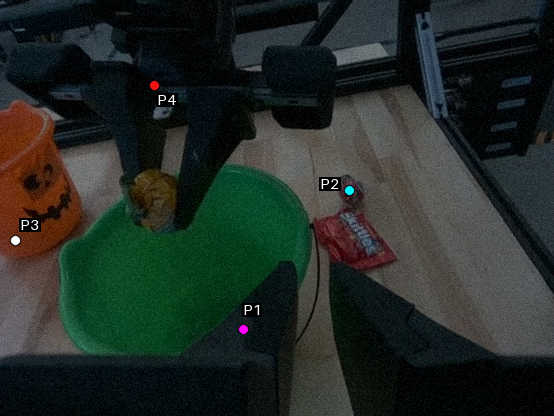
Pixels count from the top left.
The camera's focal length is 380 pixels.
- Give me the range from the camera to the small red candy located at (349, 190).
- approximately 0.41 meters
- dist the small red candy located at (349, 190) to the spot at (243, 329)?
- approximately 0.36 meters
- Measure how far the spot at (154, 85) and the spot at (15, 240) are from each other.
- approximately 0.32 meters
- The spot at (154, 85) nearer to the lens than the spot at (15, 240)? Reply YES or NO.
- YES
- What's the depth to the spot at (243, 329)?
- approximately 0.07 meters
